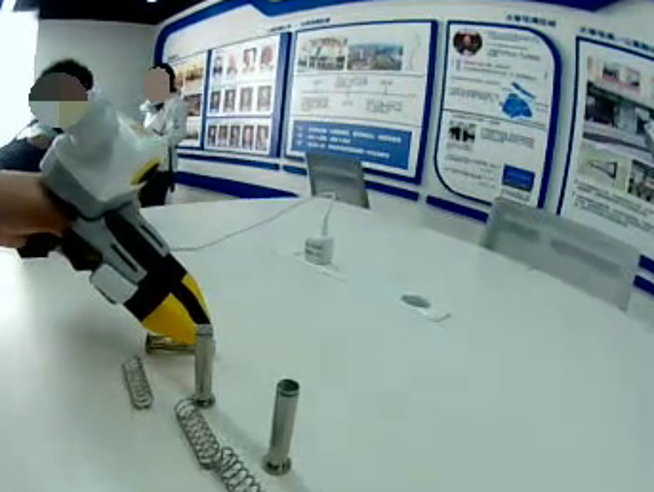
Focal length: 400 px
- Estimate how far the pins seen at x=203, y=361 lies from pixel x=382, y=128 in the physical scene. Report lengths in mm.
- Roughly 2421 millimetres in a straight line.
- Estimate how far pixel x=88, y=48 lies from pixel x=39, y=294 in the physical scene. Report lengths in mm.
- Roughly 4639 millimetres in a straight line.
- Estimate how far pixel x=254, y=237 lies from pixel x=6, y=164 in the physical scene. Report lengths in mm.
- Roughly 693 millimetres in a straight line.
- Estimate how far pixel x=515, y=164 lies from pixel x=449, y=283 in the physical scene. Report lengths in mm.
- Roughly 1631 millimetres in a straight line.
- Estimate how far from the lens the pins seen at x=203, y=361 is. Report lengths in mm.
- Depth: 234 millimetres.
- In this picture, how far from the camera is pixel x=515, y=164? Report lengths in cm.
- I'd estimate 194.6 centimetres.
